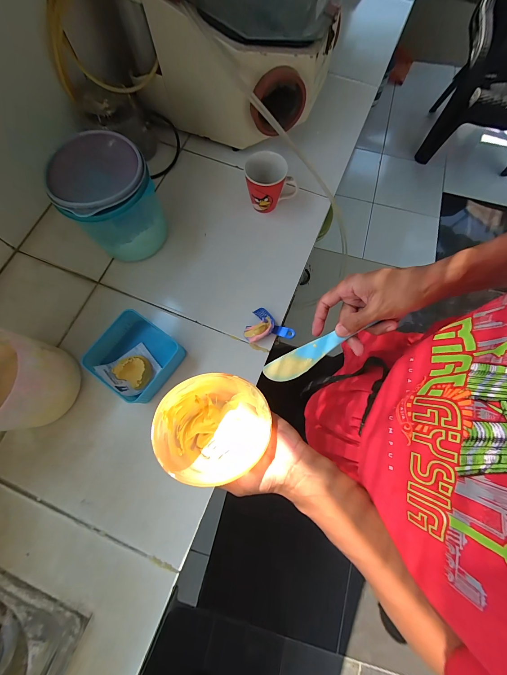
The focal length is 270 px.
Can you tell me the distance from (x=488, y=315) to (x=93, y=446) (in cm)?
60.8

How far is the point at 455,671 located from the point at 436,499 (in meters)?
0.123

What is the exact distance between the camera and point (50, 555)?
0.440m

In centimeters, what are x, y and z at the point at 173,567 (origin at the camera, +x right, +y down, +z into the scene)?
(-13.1, 38.0, 43.9)

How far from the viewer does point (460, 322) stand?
0.887 feet

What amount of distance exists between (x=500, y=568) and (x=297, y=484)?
0.500 feet

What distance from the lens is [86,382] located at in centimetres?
52.9

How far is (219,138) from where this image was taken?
0.642 m

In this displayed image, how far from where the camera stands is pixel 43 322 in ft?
1.805

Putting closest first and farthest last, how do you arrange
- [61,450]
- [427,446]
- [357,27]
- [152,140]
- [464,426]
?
1. [464,426]
2. [427,446]
3. [61,450]
4. [152,140]
5. [357,27]

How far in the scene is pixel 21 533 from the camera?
0.453 meters

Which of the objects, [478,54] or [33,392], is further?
[478,54]

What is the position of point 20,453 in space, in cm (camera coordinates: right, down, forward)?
(-41.2, 20.6, 47.1)

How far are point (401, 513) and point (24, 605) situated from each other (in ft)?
1.976

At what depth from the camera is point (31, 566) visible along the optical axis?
0.438 m

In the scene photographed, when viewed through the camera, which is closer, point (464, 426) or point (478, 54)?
point (464, 426)

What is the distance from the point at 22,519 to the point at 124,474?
178 mm

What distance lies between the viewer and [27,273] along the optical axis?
1.916ft

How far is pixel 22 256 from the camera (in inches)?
23.28

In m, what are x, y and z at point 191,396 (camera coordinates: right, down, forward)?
(-0.077, 0.073, 0.331)

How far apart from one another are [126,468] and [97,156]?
548 mm

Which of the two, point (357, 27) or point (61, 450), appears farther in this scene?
point (357, 27)

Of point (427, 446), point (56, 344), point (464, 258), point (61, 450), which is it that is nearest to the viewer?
point (427, 446)
